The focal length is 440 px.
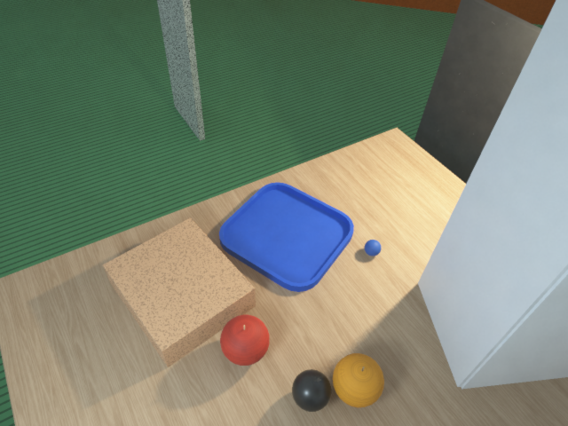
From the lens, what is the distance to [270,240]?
0.84 meters

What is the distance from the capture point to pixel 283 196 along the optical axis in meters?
0.93

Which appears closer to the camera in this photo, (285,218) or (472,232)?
(472,232)

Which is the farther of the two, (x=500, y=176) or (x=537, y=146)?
(x=500, y=176)

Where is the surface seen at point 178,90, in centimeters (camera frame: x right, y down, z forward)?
(-56.9, -66.5, 237.7)

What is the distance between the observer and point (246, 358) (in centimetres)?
64.0

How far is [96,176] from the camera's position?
2.17m

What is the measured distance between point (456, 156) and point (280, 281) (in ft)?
2.02

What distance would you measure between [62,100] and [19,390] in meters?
2.33

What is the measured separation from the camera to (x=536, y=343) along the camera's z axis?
57.0 centimetres

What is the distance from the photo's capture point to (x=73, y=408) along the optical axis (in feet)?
2.06

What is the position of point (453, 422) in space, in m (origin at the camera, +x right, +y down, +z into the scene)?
(0.247, 0.304, 0.638)

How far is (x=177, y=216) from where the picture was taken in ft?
2.88

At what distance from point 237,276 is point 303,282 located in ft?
0.42

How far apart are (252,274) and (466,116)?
642 millimetres

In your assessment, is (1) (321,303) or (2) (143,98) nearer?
(1) (321,303)

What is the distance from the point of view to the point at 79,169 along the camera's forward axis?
2.20 metres
